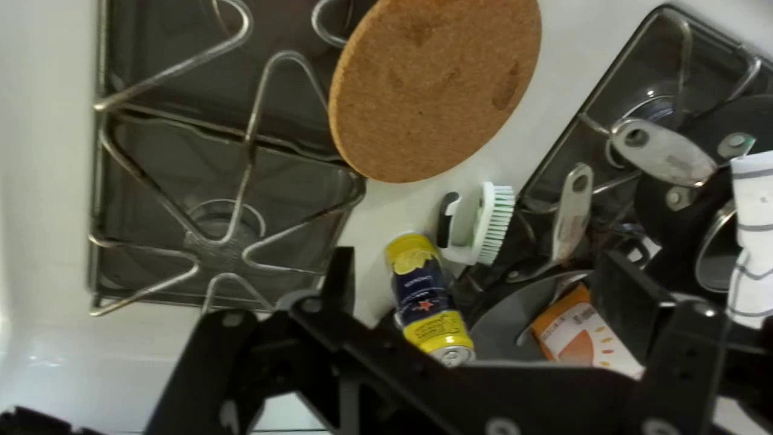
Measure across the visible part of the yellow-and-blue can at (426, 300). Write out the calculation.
True size ≈ 5.3 cm
Endpoints: (395, 313), (448, 293)
Size in the image = √((448 − 395)² + (313 − 293)²) = 57 px
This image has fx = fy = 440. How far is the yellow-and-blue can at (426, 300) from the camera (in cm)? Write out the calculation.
Distance = focal length × true size / size in the image = 440 × 5.3 / 57 = 40.9 cm
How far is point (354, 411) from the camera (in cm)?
9.9
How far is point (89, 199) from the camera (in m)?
0.37
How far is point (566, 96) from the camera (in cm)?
40.1
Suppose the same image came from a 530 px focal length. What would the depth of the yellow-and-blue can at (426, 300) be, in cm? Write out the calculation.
Distance = focal length × true size / size in the image = 530 × 5.3 / 57 = 49.3 cm
